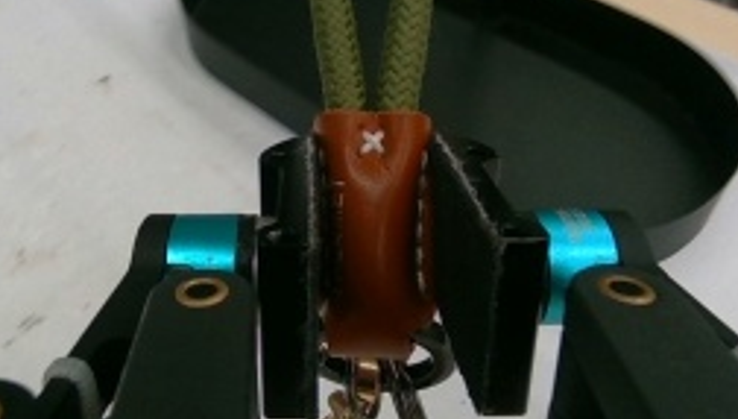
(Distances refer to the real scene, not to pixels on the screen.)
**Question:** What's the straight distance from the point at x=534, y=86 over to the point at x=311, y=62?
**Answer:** 11.4cm

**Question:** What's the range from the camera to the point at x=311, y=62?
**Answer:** 33.3cm

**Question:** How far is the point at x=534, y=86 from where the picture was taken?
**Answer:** 32.4cm

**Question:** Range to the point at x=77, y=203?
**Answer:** 26.7cm

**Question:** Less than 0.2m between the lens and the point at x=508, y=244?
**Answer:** Yes

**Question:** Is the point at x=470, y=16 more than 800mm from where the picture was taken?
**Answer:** No

